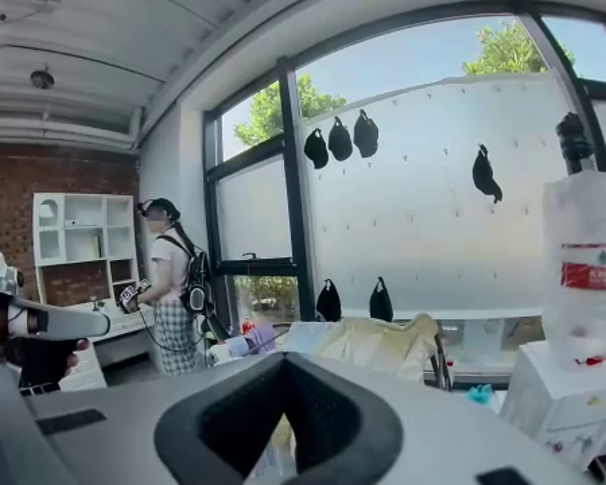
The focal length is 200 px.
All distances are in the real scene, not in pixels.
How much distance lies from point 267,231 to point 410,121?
109.2 cm

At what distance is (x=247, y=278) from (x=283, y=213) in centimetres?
65.8

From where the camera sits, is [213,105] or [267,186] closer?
[267,186]

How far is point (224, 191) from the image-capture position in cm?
164.5

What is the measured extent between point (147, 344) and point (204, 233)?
1.518 metres

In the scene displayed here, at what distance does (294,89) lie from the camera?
1.259m

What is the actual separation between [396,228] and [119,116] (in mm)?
2987

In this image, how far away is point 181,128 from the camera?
58.64 inches

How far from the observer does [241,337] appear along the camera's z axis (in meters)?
0.806

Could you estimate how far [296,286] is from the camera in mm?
1345

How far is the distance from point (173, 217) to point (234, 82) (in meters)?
1.218

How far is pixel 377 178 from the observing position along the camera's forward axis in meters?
1.063

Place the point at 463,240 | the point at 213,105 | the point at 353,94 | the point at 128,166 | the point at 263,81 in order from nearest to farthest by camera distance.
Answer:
the point at 463,240 < the point at 353,94 < the point at 263,81 < the point at 213,105 < the point at 128,166

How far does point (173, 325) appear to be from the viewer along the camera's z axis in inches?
43.22

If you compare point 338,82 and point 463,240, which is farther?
point 338,82

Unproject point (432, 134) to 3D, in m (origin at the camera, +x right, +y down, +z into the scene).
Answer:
(0.666, -0.557, 0.899)

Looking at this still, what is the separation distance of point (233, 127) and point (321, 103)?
0.842 m

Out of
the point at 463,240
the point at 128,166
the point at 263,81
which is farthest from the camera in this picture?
the point at 128,166

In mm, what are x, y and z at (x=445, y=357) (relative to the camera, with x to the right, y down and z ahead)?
(507, 393, 580)

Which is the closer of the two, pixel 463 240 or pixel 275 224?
pixel 463 240

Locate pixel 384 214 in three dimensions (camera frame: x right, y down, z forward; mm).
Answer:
(434, -150, 1057)

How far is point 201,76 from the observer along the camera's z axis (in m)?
1.326

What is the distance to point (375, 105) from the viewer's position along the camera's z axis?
3.394 ft
